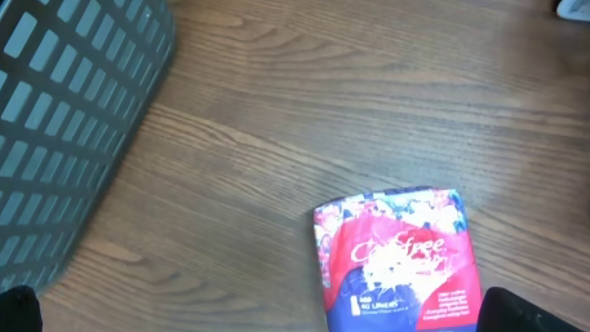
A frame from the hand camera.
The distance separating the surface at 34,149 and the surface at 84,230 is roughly 0.191 m.
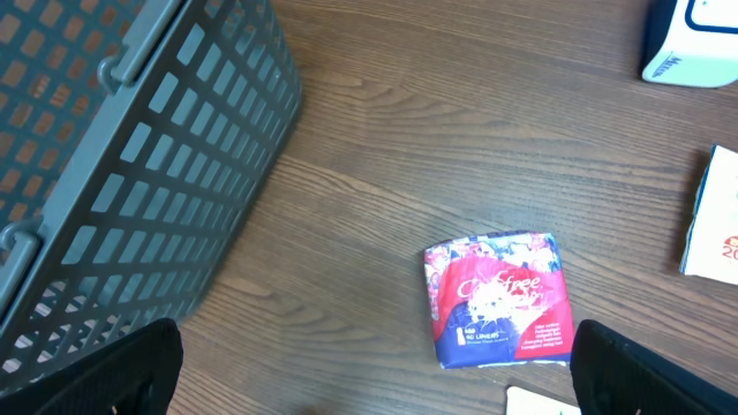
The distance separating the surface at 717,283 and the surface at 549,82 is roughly 0.274 m.
